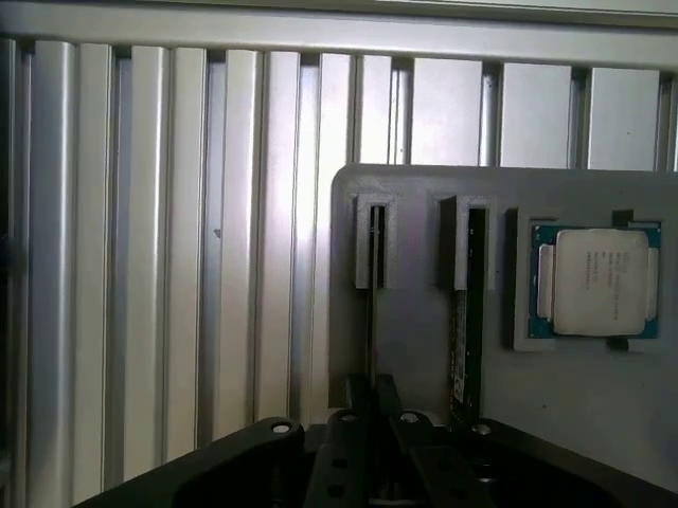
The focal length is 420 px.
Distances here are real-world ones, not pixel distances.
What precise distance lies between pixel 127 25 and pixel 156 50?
0.052 ft

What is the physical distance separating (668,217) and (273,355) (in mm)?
174

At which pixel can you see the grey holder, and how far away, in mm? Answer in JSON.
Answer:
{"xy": [412, 340], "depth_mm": 175}

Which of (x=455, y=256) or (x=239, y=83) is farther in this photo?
(x=239, y=83)

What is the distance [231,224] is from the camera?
179 mm

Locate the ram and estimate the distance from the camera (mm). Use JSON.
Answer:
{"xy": [460, 350], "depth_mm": 165}

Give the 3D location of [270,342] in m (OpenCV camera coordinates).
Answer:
(-0.029, 0.036, 0.182)

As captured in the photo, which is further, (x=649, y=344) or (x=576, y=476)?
(x=649, y=344)

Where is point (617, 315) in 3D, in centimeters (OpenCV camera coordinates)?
(11.1, 2.3, 16.4)

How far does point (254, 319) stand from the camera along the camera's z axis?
7.18 inches

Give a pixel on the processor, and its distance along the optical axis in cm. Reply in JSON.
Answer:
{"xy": [598, 282], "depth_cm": 16.3}

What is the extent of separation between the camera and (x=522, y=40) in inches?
7.12

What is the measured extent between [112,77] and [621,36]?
0.223 meters

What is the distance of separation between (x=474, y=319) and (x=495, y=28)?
0.421 feet

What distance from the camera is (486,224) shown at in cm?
14.9

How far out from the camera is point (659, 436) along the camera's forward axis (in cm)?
18.0

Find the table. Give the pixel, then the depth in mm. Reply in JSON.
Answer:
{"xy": [159, 265], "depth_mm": 179}

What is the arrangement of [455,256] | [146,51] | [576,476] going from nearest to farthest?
[576,476], [455,256], [146,51]

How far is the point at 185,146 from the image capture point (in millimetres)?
178

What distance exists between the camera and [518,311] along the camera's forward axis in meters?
0.166

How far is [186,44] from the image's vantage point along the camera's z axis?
177mm
